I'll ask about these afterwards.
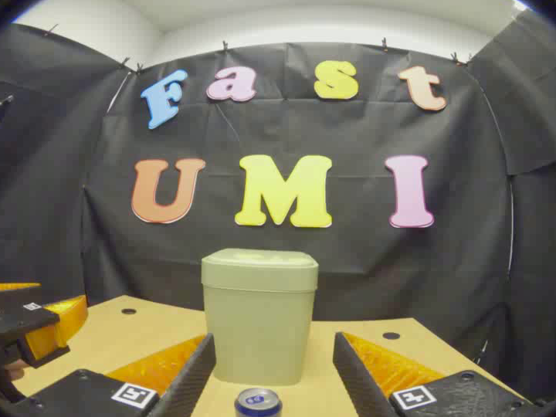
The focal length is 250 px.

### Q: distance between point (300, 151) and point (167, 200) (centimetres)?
56.2 centimeters

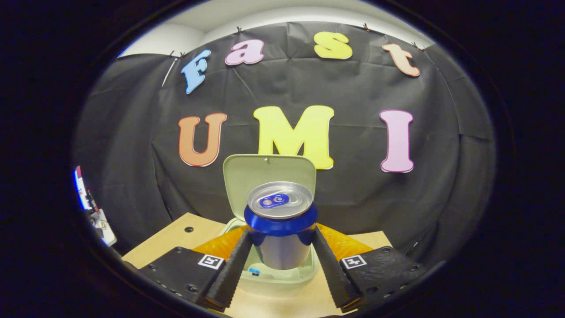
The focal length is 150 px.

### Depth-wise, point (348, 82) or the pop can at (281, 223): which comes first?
the pop can at (281, 223)

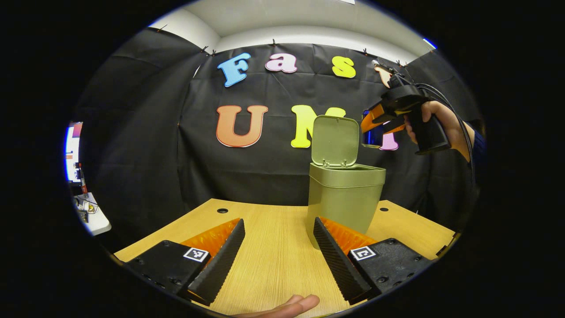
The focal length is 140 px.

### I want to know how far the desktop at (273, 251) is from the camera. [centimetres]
32.7 centimeters

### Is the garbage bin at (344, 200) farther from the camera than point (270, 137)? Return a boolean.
false

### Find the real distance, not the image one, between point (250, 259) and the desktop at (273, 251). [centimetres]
7.5 centimeters

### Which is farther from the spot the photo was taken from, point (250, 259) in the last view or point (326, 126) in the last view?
point (326, 126) in the last view

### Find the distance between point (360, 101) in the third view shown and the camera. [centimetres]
74.8 centimeters

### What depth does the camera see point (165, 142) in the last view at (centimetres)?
58.4 centimeters

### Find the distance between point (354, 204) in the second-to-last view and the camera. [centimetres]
55.8 centimeters

